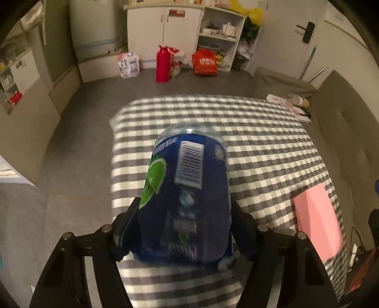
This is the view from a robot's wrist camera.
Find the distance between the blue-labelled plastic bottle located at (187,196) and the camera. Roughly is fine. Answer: 85 mm
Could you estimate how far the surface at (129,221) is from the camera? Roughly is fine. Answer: 79 mm
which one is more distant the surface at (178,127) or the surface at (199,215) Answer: the surface at (178,127)
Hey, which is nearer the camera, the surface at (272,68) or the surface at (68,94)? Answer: the surface at (68,94)
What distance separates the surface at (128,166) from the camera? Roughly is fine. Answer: 163 mm
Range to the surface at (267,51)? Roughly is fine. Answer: 1095 mm
